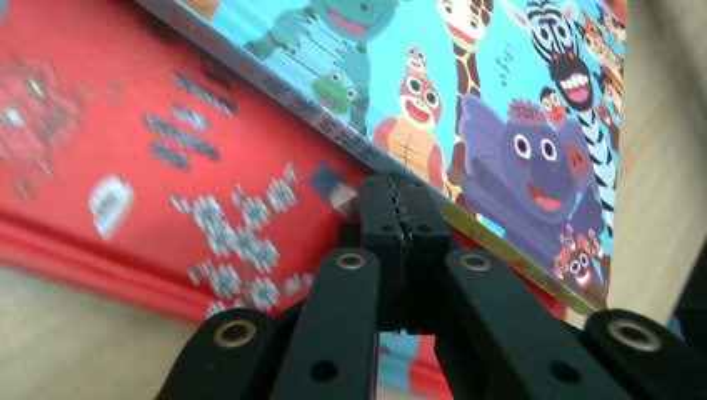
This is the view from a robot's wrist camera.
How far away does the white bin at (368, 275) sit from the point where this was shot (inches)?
The camera can't see the white bin from here.
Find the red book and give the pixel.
(167, 167)
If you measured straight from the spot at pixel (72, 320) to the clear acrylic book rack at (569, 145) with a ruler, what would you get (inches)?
I can't find the clear acrylic book rack in this picture.
